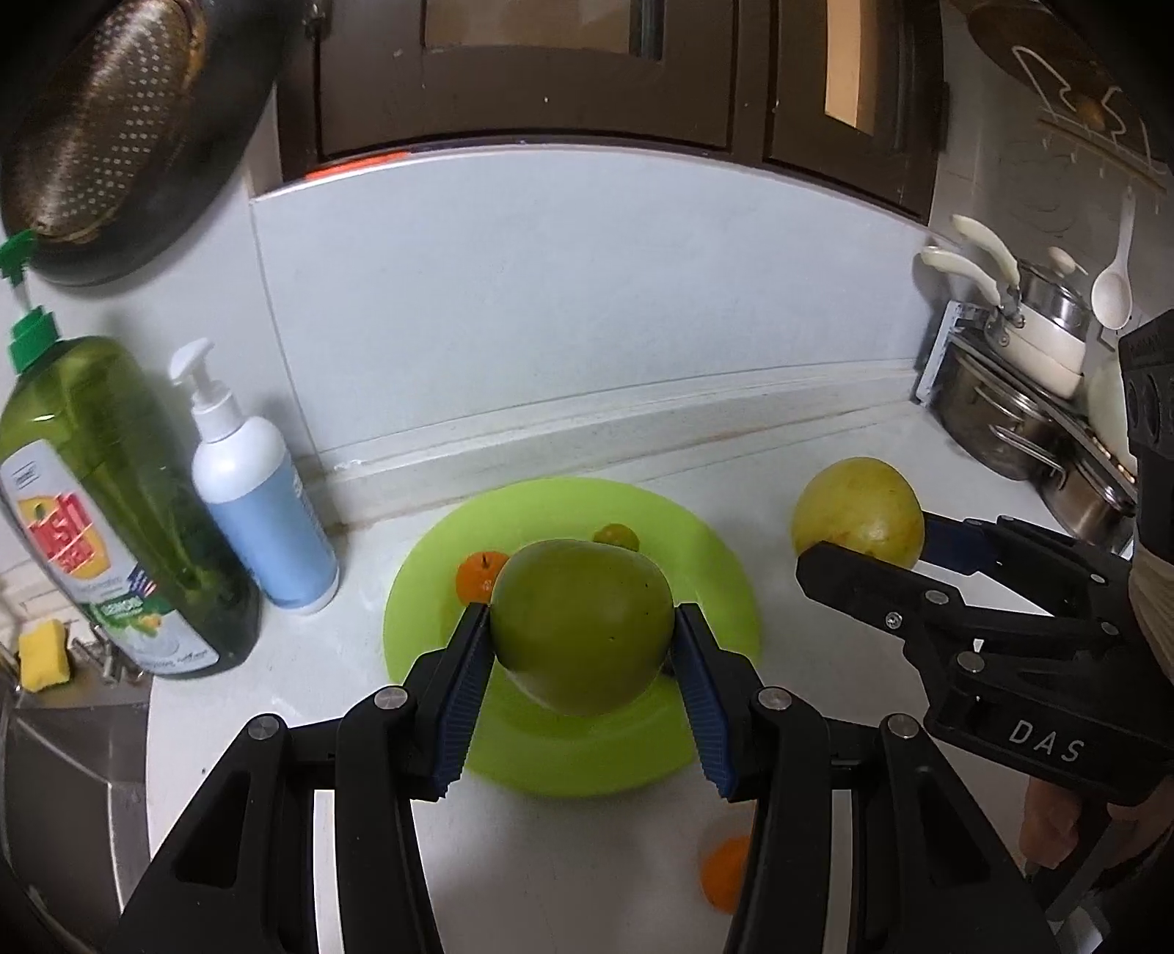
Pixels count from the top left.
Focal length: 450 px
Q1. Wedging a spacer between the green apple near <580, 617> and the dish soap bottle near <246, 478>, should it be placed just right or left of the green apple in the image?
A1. left

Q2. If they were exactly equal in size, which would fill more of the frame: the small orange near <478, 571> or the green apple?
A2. the green apple

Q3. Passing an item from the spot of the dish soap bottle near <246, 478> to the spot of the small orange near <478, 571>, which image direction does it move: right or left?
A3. right

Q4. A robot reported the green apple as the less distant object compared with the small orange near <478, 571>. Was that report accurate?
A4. yes

